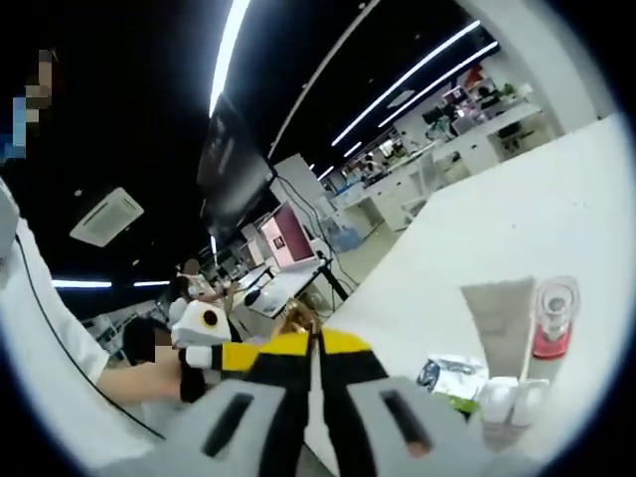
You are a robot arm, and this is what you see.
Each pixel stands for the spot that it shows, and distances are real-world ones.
As the crow flies, the spot at pixel 417,243 to the spot at pixel 399,315 is 33.0 cm.
The distance from the camera to the spot at pixel 376,166 is 477.0 cm.
The spot at pixel 363,190 is at a depth of 368.8 cm.
The camera is separated from the spot at pixel 399,315 by 41.0 cm.
From where the picture was taken, the spot at pixel 417,243 is about 65.4 cm away.
The spot at pixel 292,245 lies at roughly 77.6 cm from the camera.
The camera depth at the spot at pixel 471,191 is 67.3 cm.
From the lens, the spot at pixel 436,196 is about 94.2 cm away.
